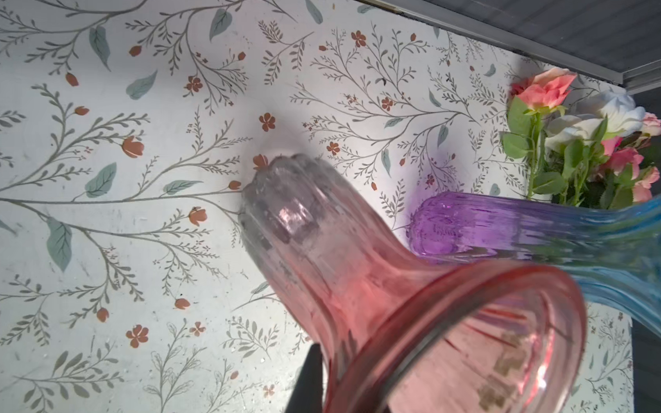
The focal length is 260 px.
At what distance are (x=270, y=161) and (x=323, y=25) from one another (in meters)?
0.15

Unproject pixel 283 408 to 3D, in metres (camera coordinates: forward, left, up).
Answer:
(0.270, 0.048, -0.193)

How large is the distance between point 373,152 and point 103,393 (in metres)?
0.33

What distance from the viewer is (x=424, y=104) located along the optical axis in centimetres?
33.9

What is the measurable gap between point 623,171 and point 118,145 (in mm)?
680

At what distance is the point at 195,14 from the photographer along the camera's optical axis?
246mm

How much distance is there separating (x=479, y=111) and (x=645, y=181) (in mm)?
349

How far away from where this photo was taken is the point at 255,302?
0.26m

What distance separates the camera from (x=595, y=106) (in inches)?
15.14

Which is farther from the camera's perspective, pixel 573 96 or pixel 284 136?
pixel 573 96

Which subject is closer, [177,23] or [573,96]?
[177,23]

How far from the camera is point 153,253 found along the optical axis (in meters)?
0.23

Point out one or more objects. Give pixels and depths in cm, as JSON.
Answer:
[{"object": "blue-purple vase", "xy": [528, 231], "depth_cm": 21.6}]

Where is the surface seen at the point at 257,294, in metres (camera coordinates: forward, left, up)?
(0.263, 0.072, -0.081)

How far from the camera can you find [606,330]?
48.1 centimetres

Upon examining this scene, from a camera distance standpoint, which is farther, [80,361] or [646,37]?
[646,37]

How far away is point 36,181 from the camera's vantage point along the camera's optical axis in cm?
20.6

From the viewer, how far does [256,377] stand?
0.26m
